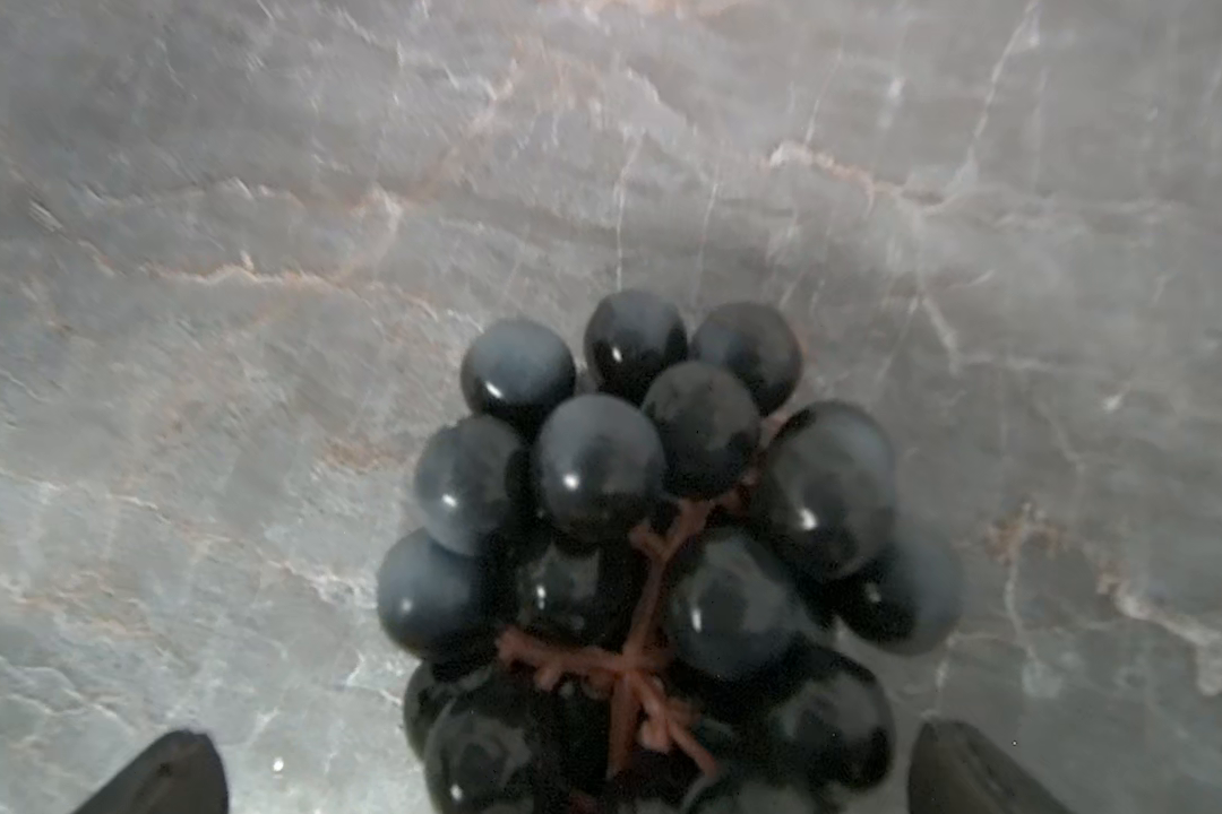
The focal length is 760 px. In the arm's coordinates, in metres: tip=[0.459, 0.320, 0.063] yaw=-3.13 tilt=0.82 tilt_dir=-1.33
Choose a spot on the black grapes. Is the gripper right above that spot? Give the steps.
Black grapes: at (630, 536)
Going straight down, the gripper lands at: (564, 754)
Error right in the image ≈ 0.010 m
Error up in the image ≈ 0.026 m
Image right, in the arm's axes = (cos(yaw), sin(yaw)) = (cos(-3.13), sin(-3.13)) = (-1.000, -0.012)
Image up, in the arm's axes = (-sin(yaw), cos(yaw)) = (0.012, -1.000)
Move = error right × image right + error up × image up = 0.010 × (-1.000, -0.012) + 0.026 × (0.012, -1.000) = (-0.010, -0.026) m
Target = tip + move = (0.459, 0.320) + (-0.010, -0.026) = (0.449, 0.294) m
Length of the move = √((-0.010)² + (-0.026)²) = 0.028 m
Lined up (within 0.02 m)? 0.028 ≥ 0.02, so no
